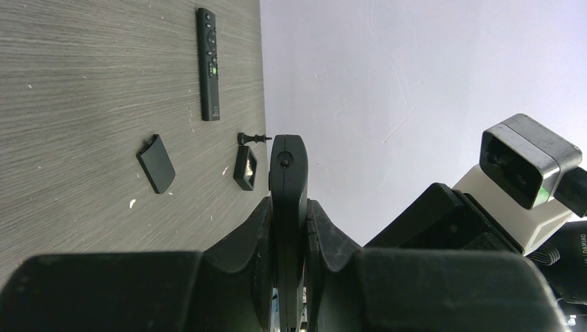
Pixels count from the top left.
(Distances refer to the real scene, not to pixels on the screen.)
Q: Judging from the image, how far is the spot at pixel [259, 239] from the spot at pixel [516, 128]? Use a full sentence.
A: The vector from the spot at pixel [259, 239] to the spot at pixel [516, 128] has a length of 165 mm.
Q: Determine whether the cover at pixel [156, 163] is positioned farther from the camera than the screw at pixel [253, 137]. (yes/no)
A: No
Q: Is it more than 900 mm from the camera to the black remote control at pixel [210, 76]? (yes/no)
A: No
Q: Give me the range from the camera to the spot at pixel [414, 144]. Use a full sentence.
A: From the viewpoint of this photo, the spot at pixel [414, 144] is 772 mm away.
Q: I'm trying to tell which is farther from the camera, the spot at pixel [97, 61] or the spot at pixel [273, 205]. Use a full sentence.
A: Ranking the spot at pixel [97, 61] and the spot at pixel [273, 205] by depth, the farther comes out as the spot at pixel [97, 61].
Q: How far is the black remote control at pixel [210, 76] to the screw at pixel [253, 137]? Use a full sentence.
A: In the real scene, the black remote control at pixel [210, 76] and the screw at pixel [253, 137] are separated by 179 mm, point to point.
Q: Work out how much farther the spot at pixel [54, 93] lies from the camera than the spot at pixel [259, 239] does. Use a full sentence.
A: The additional distance from the camera to the spot at pixel [54, 93], beyond the spot at pixel [259, 239], is 118 mm.
